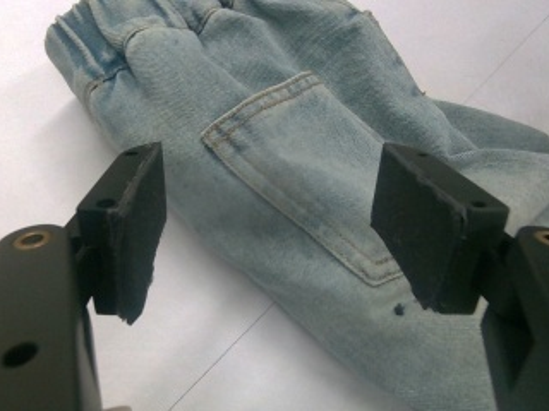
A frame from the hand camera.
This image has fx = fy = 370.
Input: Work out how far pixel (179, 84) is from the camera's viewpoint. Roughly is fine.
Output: 17 cm
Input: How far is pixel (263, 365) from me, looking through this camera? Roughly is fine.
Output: 17 cm
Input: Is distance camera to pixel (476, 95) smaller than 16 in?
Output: yes
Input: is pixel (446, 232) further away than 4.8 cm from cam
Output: yes
